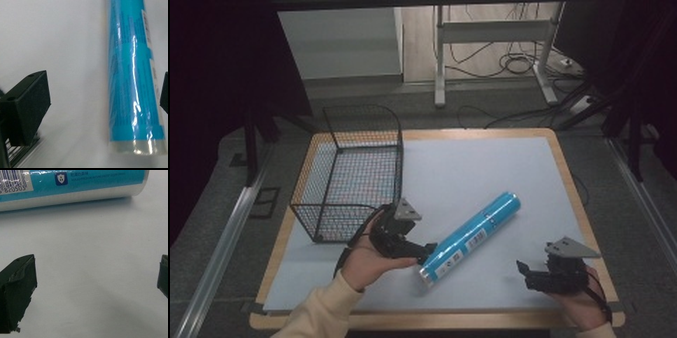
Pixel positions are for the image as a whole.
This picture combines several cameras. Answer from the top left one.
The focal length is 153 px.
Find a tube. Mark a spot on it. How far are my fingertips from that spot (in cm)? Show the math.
Where the fingertips would meet: at (102, 77), depth: about 10.8 cm
Tube: at (132, 80), depth: about 16.5 cm
Forward = object depth - fingertip depth = 16.5 - 10.8 = 5.7 cm
Right of the fingertips: about 3.6 cm
Down from the fingertips: about 0.0 cm
Straight-line distance = sqrt(forward^2 + right^2 + down^2) = sqrt(5.7^2 + 3.6^2 + 0.0^2) = 6.7 cm
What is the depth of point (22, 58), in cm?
23.1
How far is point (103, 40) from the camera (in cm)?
24.8
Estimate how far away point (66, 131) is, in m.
0.194
